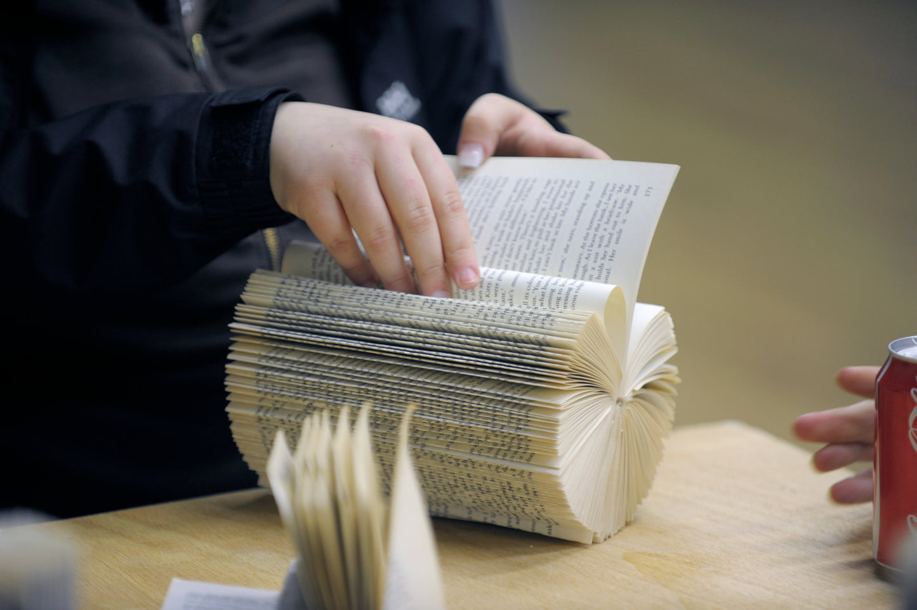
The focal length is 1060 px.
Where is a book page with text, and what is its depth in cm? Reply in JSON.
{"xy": [566, 215], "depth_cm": 47.7}
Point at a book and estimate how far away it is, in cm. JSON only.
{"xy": [486, 352], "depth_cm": 43.8}
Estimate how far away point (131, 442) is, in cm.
59.7
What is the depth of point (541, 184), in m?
0.500
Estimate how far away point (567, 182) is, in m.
0.494
